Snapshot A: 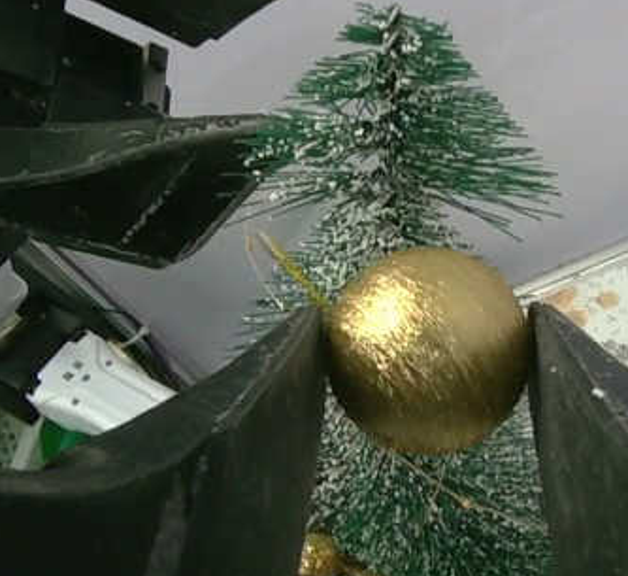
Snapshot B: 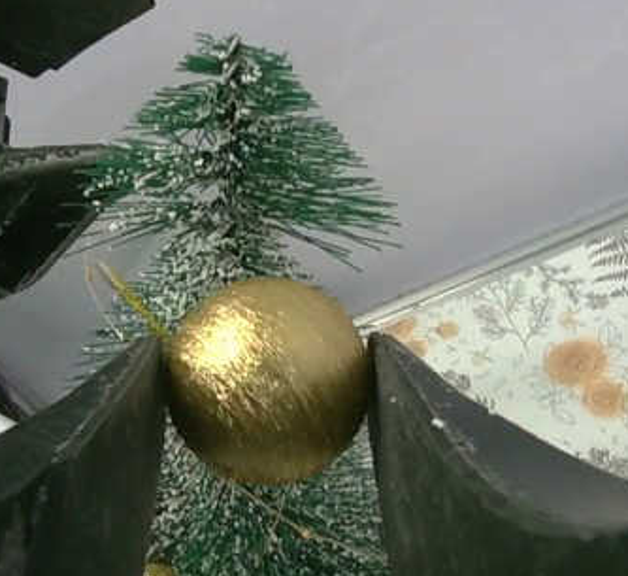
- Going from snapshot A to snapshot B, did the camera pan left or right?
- right
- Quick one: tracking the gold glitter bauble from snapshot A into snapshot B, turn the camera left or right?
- left
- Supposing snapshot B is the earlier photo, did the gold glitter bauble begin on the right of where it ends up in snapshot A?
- no
